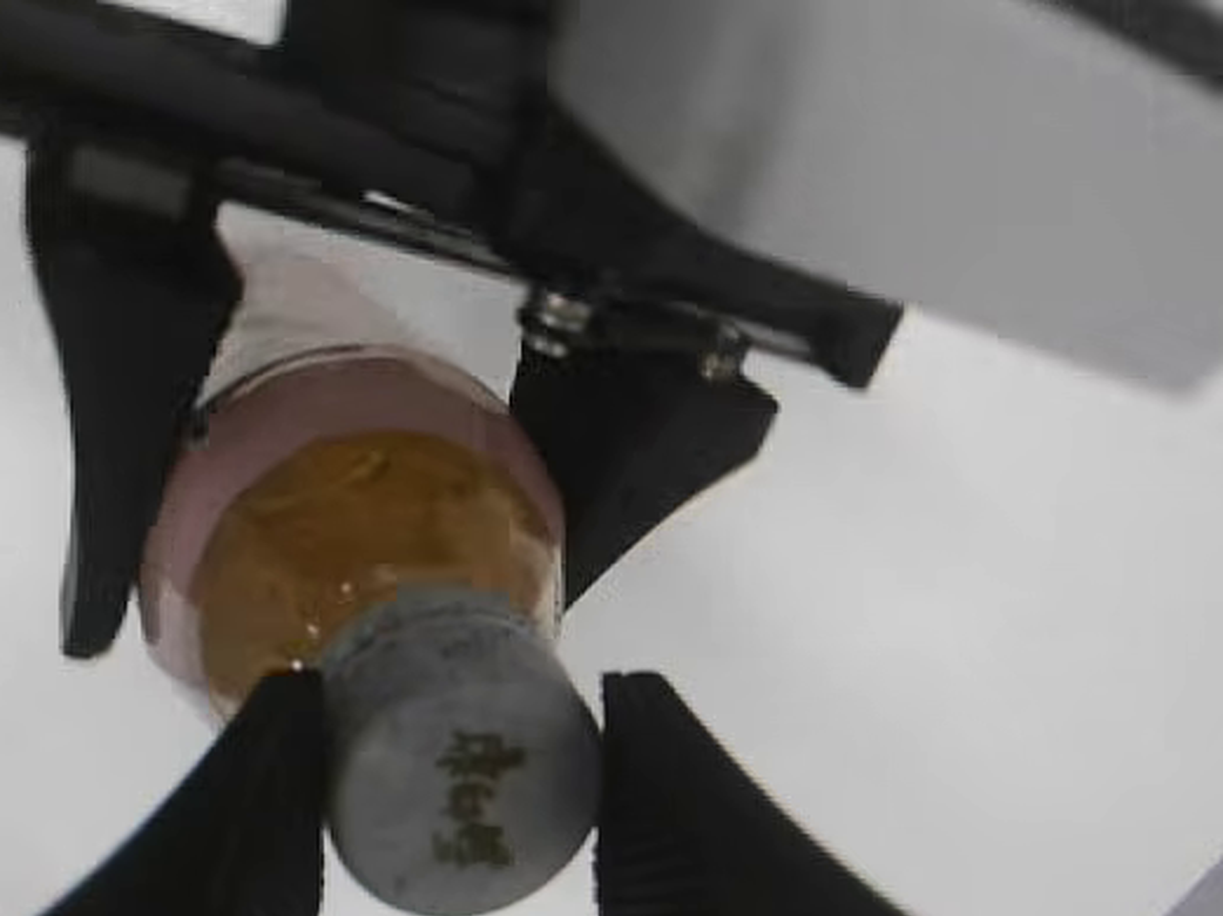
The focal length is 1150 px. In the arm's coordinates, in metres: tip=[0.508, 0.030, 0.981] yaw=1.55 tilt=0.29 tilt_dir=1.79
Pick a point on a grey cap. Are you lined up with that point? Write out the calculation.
Grey cap: at (468, 787)
Spot straight below the gripper: (466, 761)
Offset right in the image ≈ -0.004 m
Offset up in the image ≈ 0.005 m, after correcting for the viewing angle (in raw pixels, the point is below the landing spot)
Image right, in the arm's axes = (cos(yaw), sin(yaw)) = (cos(1.55), sin(1.55)) = (0.021, 1.000)
Image up, in the arm's axes = (-sin(yaw), cos(yaw)) = (-1.000, 0.021)
Move = offset right × image right + offset up × image up = -0.004 × (0.021, 1.000) + 0.005 × (-1.000, 0.021) = (-0.005, -0.004) m
Target = tip + move = (0.508, 0.030) + (-0.005, -0.004) = (0.503, 0.026) m
Distance to move = √((-0.005)² + (-0.004)²) = 0.006 m
Lined up (within 0.02 m)? 0.006 < 0.02, so yes
